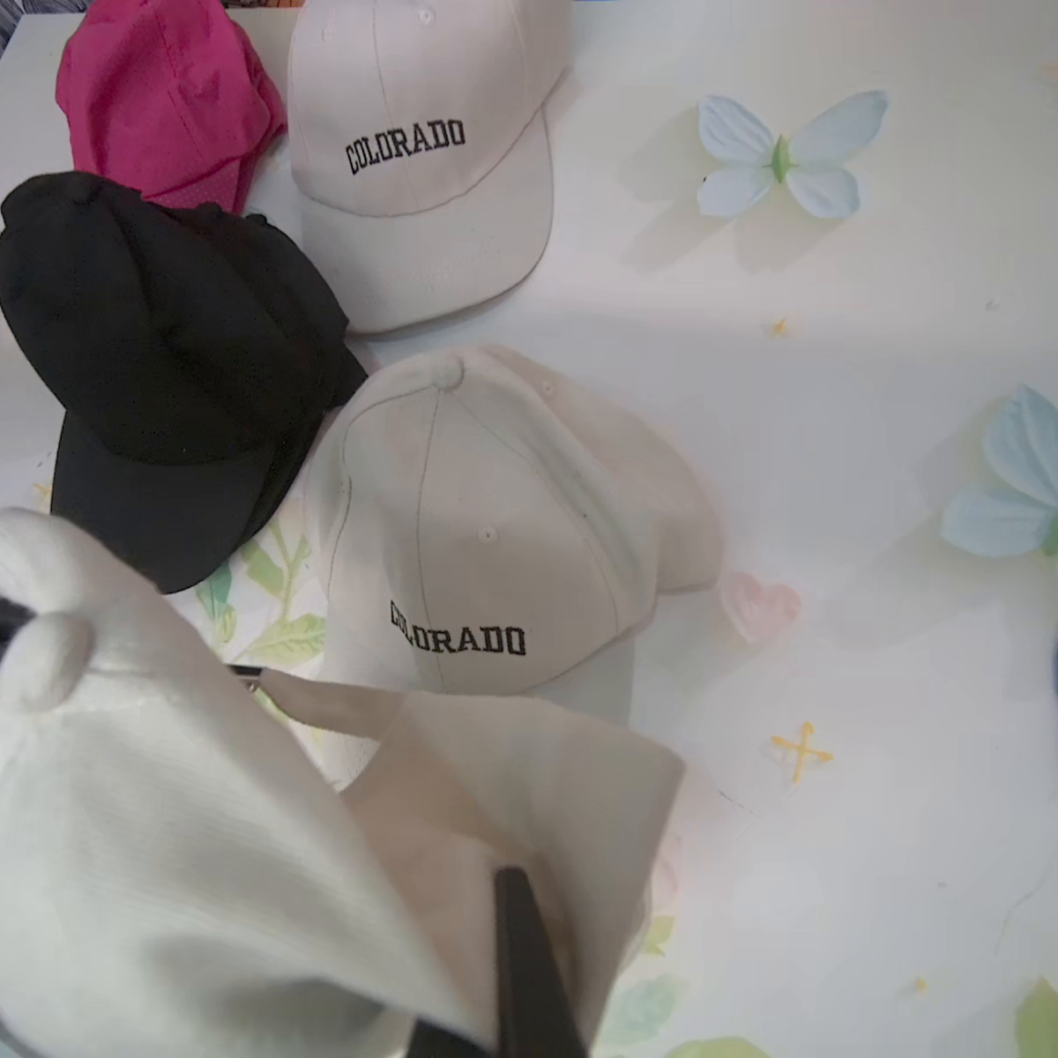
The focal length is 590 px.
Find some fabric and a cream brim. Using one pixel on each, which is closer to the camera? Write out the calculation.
Fabric: pixel (420, 85), depth ≈ 34.2 cm
Cream brim: pixel (414, 266), depth ≈ 39.8 cm
Compare the depths: 34.2 < 39.8
Answer: fabric
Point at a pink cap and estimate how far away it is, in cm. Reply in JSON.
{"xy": [167, 97], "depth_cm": 42.2}
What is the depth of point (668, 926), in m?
0.282
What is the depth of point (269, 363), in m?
0.326
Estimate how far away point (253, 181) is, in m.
0.473
